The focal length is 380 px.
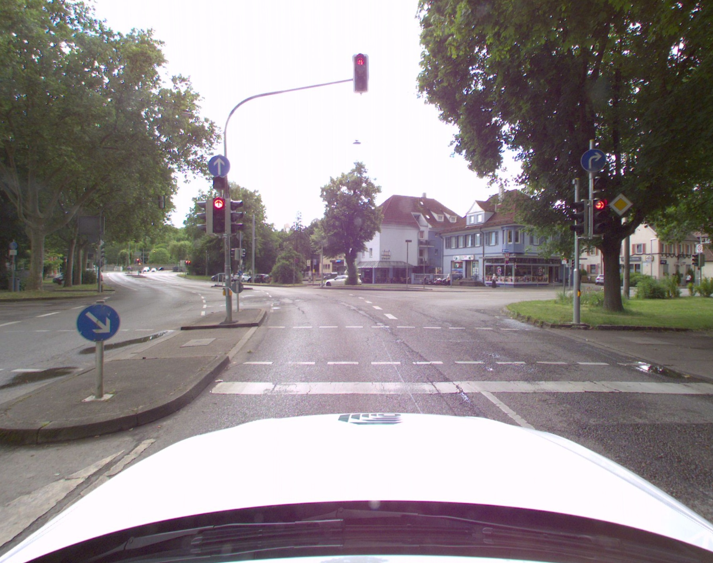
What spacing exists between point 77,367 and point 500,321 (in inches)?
426

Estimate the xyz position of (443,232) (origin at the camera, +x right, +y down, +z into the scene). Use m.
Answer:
(12.26, -6.77, 53.24)

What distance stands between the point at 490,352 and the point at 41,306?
20.6 m

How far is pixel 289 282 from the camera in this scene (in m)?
44.1

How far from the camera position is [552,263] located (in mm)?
44907

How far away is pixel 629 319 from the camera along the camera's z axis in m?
11.8

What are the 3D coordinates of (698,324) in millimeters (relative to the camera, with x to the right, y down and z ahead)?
(10121, 1246, 11141)

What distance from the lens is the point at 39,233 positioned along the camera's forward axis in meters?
23.2

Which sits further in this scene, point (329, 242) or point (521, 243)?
point (521, 243)

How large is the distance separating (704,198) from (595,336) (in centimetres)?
2133

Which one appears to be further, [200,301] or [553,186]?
[200,301]

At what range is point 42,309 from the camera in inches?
673

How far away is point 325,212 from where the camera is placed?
117 feet

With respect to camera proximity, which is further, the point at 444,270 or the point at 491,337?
the point at 444,270

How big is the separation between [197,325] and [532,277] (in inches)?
1623

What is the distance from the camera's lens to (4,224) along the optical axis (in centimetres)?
2789

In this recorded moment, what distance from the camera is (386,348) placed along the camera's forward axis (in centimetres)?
733

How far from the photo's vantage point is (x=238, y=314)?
492 inches

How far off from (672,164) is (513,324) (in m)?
7.21

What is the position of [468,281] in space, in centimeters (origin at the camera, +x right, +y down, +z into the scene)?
(1397, -4, 4737)

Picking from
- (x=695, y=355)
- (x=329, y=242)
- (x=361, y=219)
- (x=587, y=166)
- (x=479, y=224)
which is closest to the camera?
(x=695, y=355)

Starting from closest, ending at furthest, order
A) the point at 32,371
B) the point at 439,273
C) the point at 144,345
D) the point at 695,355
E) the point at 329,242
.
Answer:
the point at 32,371, the point at 695,355, the point at 144,345, the point at 329,242, the point at 439,273

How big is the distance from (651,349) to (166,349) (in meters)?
9.59
